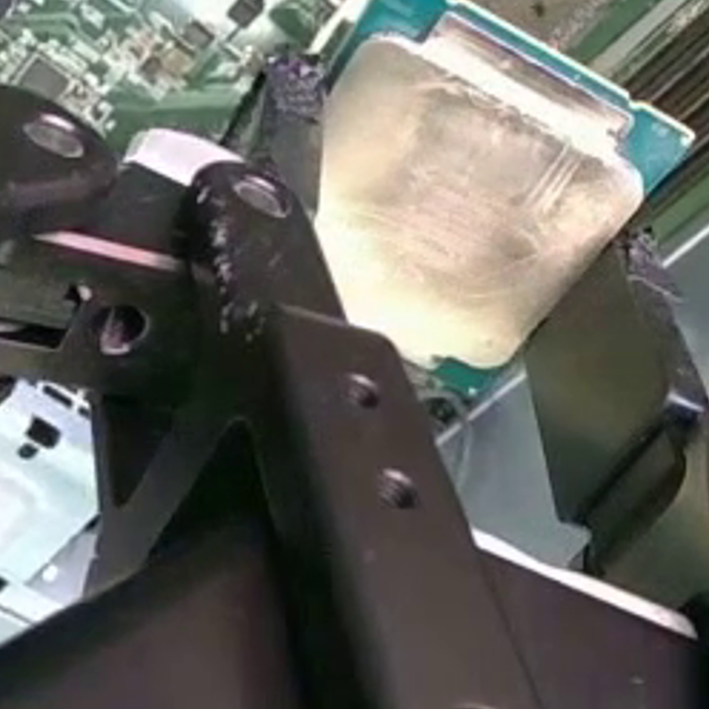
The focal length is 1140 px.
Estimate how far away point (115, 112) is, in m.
0.311
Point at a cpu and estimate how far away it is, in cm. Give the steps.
Pixel: (470, 187)
Edges: (323, 112), (584, 267)
Apparent span = √((584 - 323)² + (267 - 112)²) = 304 px
Physical span ≈ 4.1 cm
Depth = focal length · physical span / apparent span = 1140 · 4.1 / 304 = 15.4 cm
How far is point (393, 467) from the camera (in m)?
0.081
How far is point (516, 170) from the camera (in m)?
0.142
